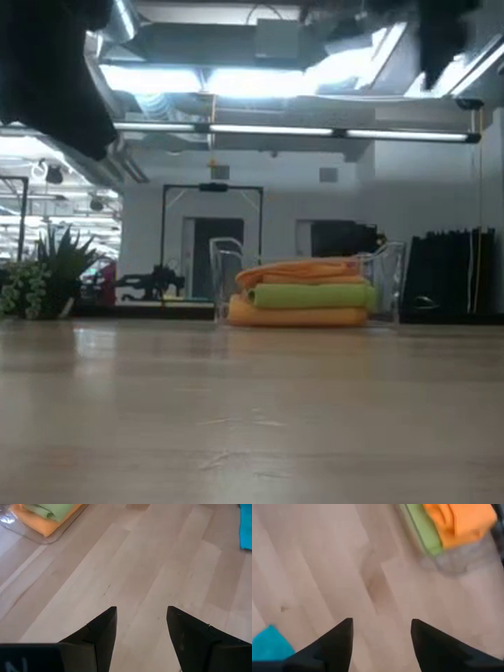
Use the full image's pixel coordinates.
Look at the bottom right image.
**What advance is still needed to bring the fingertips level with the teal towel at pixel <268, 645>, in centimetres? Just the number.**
20.7

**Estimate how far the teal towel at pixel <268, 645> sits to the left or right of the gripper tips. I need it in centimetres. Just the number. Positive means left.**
+23.1

